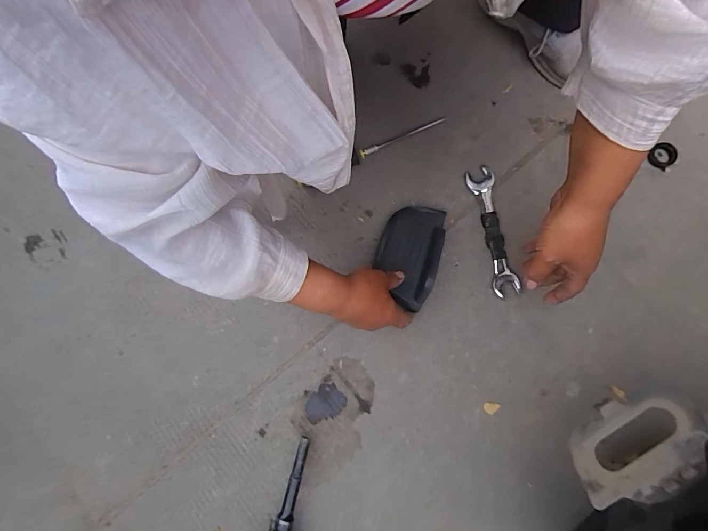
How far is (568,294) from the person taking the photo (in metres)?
0.42

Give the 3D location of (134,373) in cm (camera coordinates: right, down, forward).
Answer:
(-33.0, 16.2, 53.6)

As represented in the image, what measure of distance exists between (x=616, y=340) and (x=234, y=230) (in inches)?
21.27

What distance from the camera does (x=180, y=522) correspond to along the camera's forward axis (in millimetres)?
490

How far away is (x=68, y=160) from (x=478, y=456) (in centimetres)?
55.6

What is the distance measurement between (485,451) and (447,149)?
1.479 feet

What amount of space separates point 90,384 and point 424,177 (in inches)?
23.26

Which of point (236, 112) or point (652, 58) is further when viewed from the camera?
point (652, 58)

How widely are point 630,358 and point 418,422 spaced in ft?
1.03

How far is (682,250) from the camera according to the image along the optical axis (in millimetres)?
534

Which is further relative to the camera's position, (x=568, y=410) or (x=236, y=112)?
(x=568, y=410)

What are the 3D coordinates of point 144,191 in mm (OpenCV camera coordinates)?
(-147, -52, 251)

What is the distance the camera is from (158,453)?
0.50 meters

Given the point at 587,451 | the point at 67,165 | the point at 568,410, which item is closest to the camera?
the point at 67,165

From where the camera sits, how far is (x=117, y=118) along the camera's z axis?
18.8 cm

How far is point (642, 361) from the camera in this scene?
50.2 centimetres

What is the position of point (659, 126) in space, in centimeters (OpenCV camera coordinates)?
(23.8, -10.9, 27.9)

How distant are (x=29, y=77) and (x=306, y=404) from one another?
18.19 inches

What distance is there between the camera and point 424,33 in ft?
1.98

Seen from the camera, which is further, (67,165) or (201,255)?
(201,255)

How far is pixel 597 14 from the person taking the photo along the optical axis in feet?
0.83

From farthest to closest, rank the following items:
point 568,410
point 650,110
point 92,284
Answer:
1. point 92,284
2. point 568,410
3. point 650,110

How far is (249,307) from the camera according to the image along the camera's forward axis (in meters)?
0.55
